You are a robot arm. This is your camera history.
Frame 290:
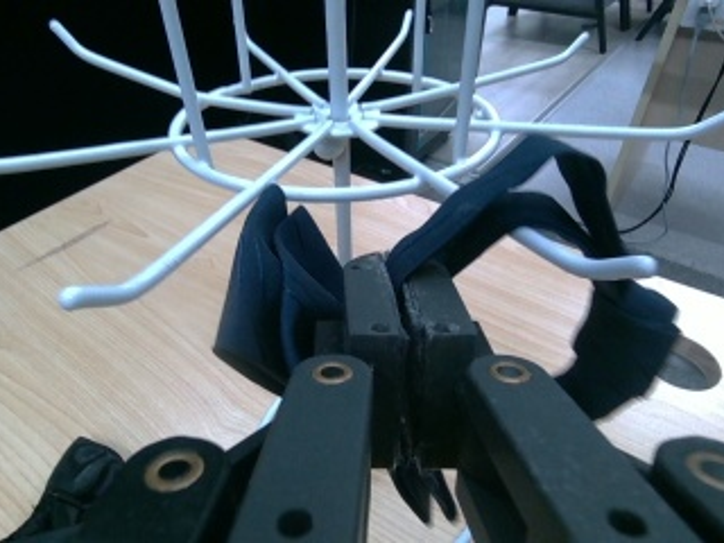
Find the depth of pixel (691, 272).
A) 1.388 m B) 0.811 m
A
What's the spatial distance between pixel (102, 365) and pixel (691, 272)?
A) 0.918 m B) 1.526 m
B
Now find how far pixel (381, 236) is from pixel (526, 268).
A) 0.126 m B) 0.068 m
A
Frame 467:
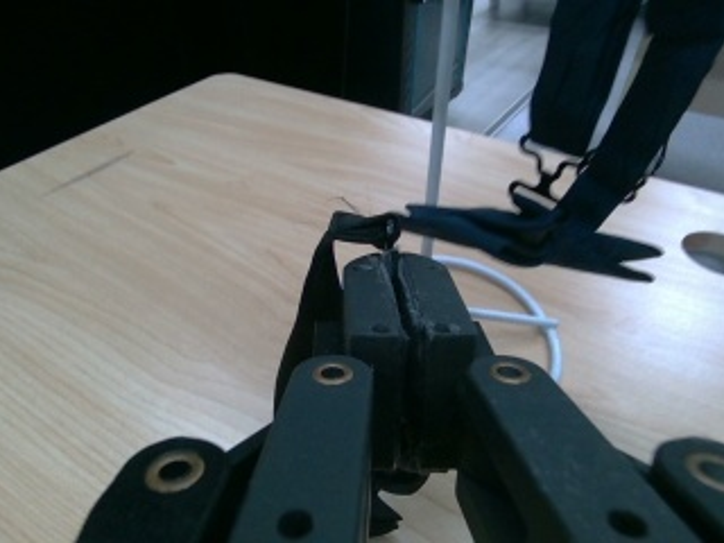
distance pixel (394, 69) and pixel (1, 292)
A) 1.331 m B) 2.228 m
A
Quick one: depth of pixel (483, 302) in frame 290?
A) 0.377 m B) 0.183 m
A
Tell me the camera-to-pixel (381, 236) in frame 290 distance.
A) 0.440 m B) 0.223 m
A
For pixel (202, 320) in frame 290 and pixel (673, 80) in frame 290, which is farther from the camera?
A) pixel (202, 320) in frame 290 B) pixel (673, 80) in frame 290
B
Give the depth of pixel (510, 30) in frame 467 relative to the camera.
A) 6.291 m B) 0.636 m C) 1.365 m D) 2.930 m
D
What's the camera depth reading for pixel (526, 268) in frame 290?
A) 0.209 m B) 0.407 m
B
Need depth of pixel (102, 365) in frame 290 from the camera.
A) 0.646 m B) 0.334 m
B
